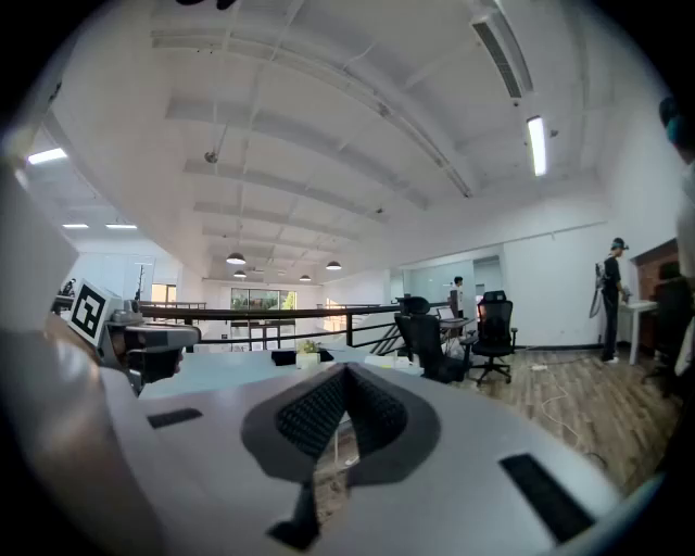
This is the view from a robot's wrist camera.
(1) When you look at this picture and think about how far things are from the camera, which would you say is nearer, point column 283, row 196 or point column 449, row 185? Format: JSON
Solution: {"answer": "point column 449, row 185"}
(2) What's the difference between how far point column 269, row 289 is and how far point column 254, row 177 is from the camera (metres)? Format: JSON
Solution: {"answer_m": 3.12}
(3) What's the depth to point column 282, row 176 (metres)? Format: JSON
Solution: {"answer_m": 3.08}
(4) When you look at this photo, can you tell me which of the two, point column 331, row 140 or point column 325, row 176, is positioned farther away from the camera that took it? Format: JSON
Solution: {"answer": "point column 325, row 176"}
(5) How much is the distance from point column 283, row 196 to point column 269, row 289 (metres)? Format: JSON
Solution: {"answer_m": 3.68}
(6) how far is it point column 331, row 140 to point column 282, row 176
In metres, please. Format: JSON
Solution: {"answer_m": 1.43}
